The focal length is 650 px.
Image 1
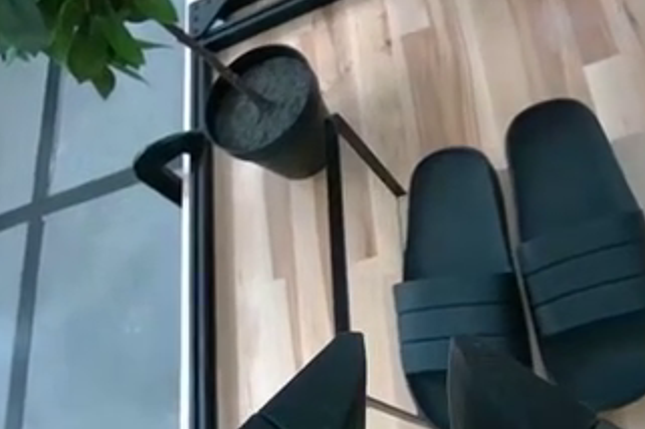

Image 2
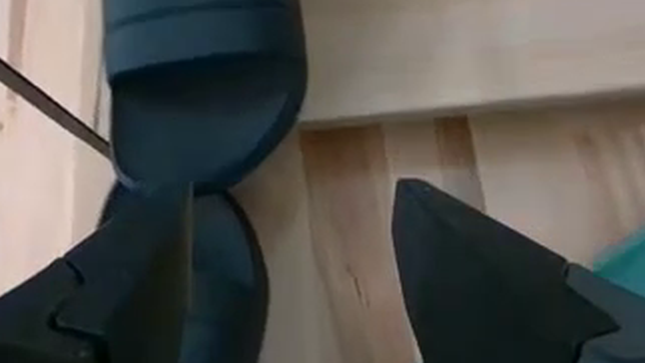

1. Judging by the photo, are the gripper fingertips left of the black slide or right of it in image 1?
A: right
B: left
B
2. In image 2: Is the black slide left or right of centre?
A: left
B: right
A
